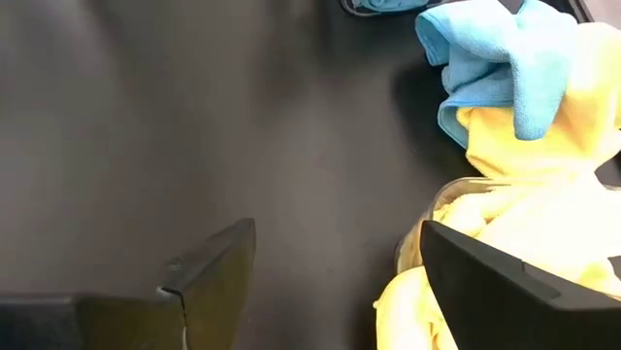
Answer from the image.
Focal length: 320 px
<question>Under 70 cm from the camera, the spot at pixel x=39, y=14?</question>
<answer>yes</answer>
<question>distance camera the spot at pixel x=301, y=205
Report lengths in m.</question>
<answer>0.293 m</answer>
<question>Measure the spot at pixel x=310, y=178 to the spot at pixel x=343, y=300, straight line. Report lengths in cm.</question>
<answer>11.4 cm</answer>
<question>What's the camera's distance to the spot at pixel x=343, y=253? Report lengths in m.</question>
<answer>0.278 m</answer>
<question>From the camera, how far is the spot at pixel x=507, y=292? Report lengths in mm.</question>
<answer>66 mm</answer>
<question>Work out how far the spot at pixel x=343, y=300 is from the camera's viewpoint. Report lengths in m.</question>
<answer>0.263 m</answer>
